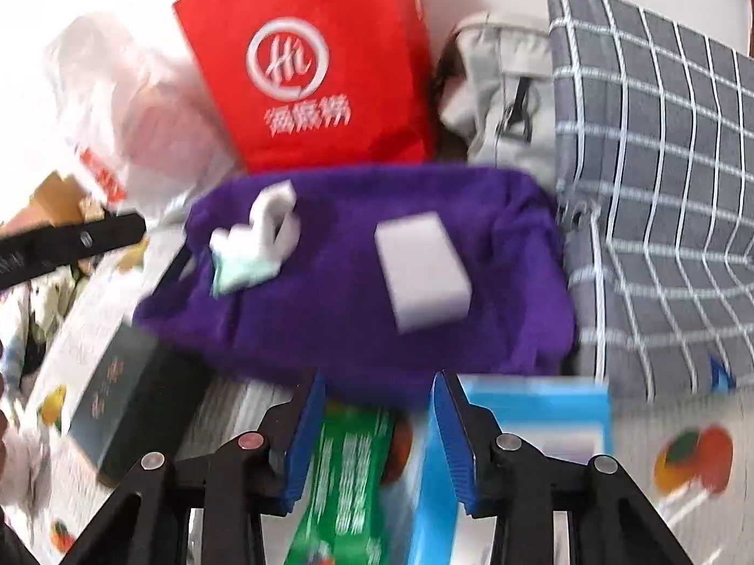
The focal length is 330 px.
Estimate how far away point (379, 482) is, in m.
0.16
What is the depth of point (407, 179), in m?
0.30
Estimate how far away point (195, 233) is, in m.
0.31
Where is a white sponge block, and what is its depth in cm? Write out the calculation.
Location: (424, 270)
Opposite edges: (386, 279), (459, 260)
Span in the image = √((459 - 386)² + (279 - 260)²) = 75 px
Actual span ≈ 5.2 cm
Distance from the camera = focal length · actual span / span in the image = 330 · 5.2 / 75 = 22.9 cm
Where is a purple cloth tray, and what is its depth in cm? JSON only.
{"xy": [324, 314], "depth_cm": 25.0}
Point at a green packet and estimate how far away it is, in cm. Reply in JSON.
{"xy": [339, 541], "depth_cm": 13.8}
